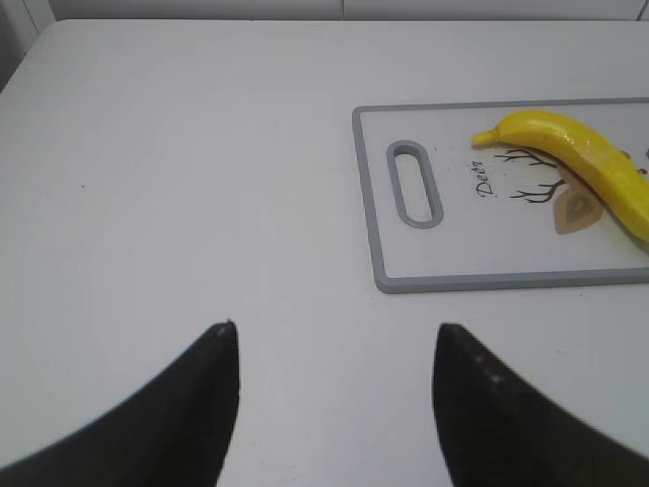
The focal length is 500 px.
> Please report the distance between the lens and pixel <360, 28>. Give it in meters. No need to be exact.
about 0.64 m
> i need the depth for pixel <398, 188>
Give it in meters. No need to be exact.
about 0.46 m
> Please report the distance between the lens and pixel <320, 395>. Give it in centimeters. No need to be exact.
about 34 cm
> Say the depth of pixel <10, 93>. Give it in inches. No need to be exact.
about 22 in
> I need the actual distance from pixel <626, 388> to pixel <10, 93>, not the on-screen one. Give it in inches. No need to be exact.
about 25 in
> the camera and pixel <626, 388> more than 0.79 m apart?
nope
